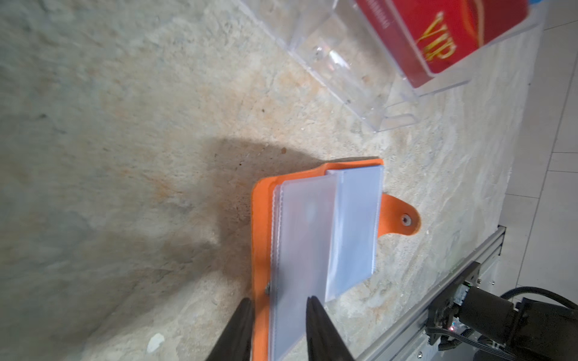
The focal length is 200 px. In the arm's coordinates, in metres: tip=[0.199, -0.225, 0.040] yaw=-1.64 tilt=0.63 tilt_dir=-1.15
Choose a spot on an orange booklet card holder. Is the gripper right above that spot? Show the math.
Orange booklet card holder: pixel (400, 220)
Where the gripper would land: (253, 281)
Error right in the image ≈ 0.141 m
Error up in the image ≈ 0.011 m
Image right, in the arm's axes = (cos(yaw), sin(yaw)) = (cos(-1.64), sin(-1.64)) = (-0.069, -0.998)
Image up, in the arm's axes = (-sin(yaw), cos(yaw)) = (0.998, -0.069)
Move = error right * image right + error up * image up = 0.141 * (-0.069, -0.998) + 0.011 * (0.998, -0.069) = (0.001, -0.141) m
New position = tip + move = (0.199, -0.225) + (0.001, -0.141) = (0.200, -0.366) m
Length of the move = sqrt(0.001^2 + (-0.141)^2) = 0.141 m
Lined up (within 0.02 m)? 0.141 >= 0.02, so no
